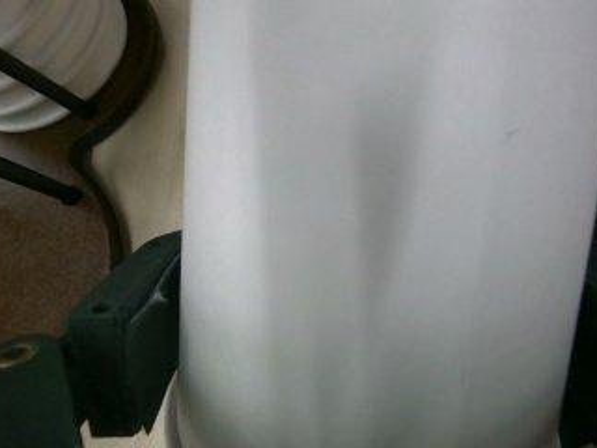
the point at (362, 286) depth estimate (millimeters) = 51
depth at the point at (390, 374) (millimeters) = 54
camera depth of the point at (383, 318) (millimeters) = 52
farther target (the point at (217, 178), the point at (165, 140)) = point at (165, 140)
